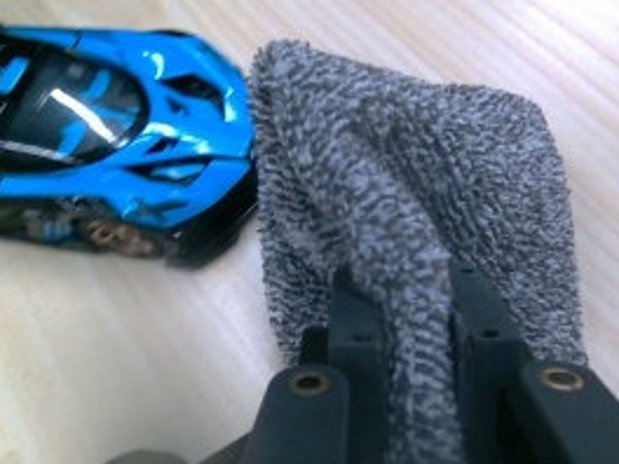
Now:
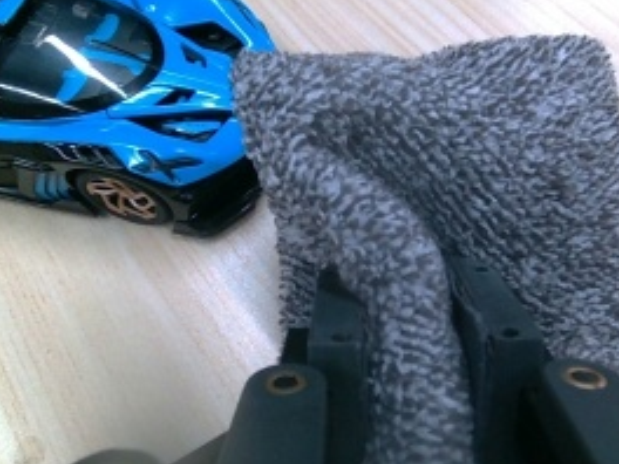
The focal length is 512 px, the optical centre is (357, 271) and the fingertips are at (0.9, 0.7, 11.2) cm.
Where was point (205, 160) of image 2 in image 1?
[190, 202]
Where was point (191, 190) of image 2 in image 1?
[180, 229]
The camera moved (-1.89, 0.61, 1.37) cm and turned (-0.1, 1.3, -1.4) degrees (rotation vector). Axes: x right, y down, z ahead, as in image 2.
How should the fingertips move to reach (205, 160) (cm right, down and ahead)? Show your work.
In image 1: (190, 202)
Lens distortion: small
Corrected for the turn = (190, 202) rotated by (0.1, -1.3, 1.4) degrees = (179, 196)
Shift in y = 196 - 160 = 36 px
Pixels from centre = 196 - 271 = -75 px
Depth = (focal length * move down - pixels from centre * move ahead) / shift = (512 * 0.61 - (-75) * 1.37) / 36 = (312.32 - (-102.75)) / 36 = 415.07 / 36 = 11.5 cm
Right of the camera = (x - centre x) * depth / focal length = (205 - 357) * 11.5 / 512 = -3.4 cm
Down from the camera = (y - centre y) * depth / focal length = (160 - 271) * 11.5 / 512 = -2.5 cm
From the fingertips = (right, down, depth) - fingertips = (-3.4, -2.5, 11.5) - (0.9, 0.7, 11.2) = (-4.3, -3.2, 0.3) cm
Would closing now pinch that exact spot? no
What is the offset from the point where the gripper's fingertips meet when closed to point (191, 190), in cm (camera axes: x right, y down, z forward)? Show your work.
In image 1: (180, 229)
Lens distortion: small
Corrected for the turn = (180, 229) rotated by (0.1, -1.3, 1.4) degrees = (168, 223)
Shift in y = 223 - 190 = 33 px
Pixels from centre = 223 - 271 = -48 px
Depth = (focal length * move down - pixels from centre * move ahead) / shift = (512 * 0.61 - (-48) * 1.37) / 33 = (312.32 - (-65.76)) / 33 = 378.08 / 33 = 11.5 cm
Right of the camera = (x - centre x) * depth / focal length = (191 - 357) * 11.5 / 512 = -3.7 cm
Down from the camera = (y - centre y) * depth / focal length = (190 - 271) * 11.5 / 512 = -1.8 cm
From the fingertips = (right, down, depth) - fingertips = (-3.7, -1.8, 11.5) - (0.9, 0.7, 11.2) = (-4.6, -2.5, 0.3) cm
Would closing now pinch that exact spot? no
